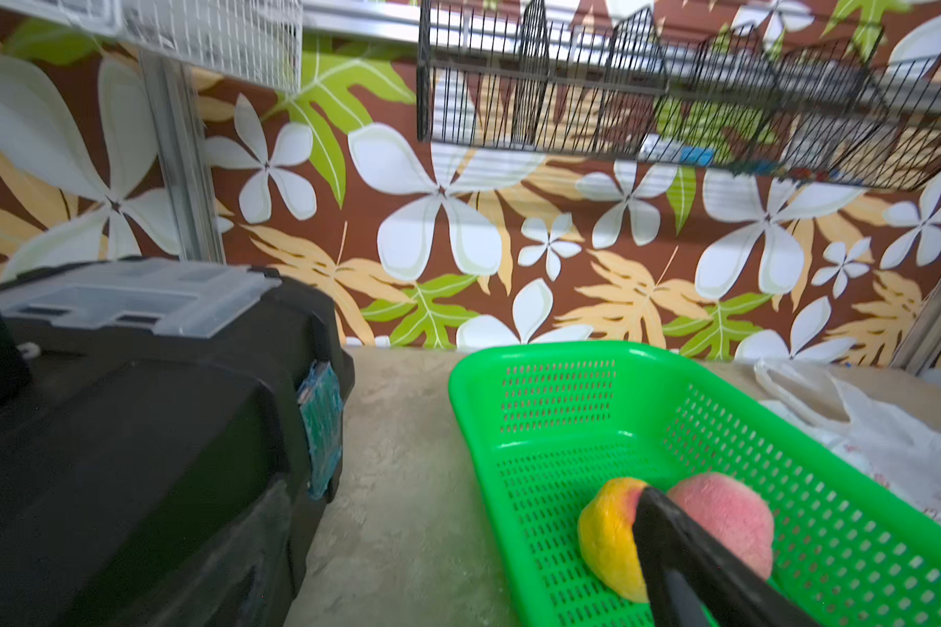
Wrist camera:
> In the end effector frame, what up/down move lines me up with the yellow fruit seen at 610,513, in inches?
5.5 inches down
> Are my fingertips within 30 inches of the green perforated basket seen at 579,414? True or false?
true
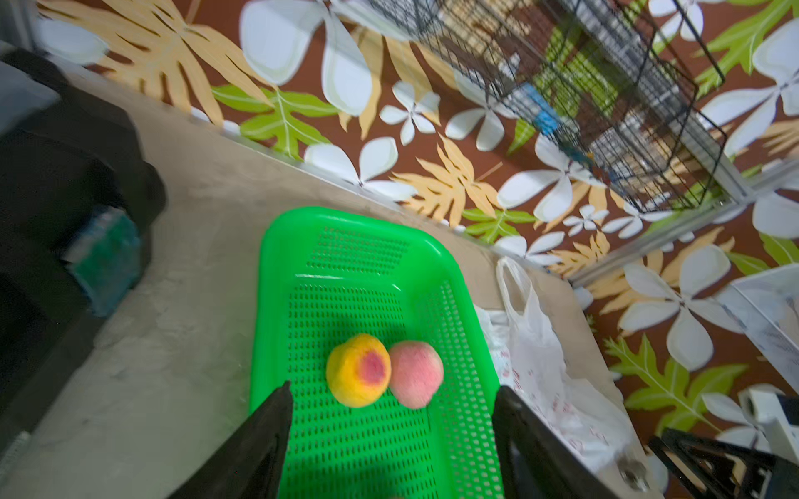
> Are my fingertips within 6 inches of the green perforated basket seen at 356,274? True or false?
false
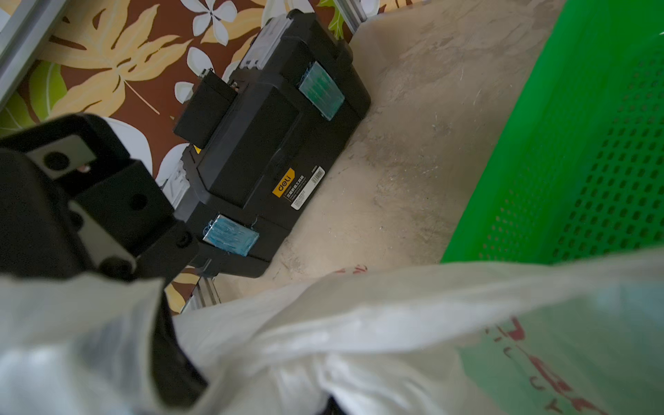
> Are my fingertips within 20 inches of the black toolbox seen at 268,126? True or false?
true
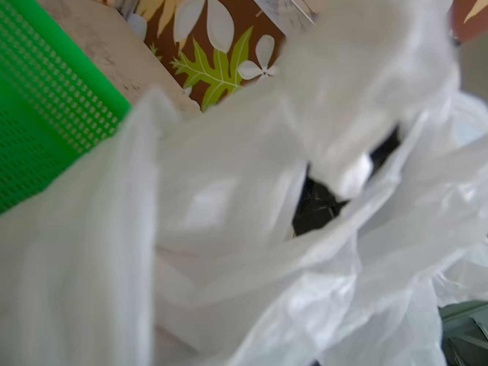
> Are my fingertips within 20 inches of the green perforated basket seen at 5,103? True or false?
true
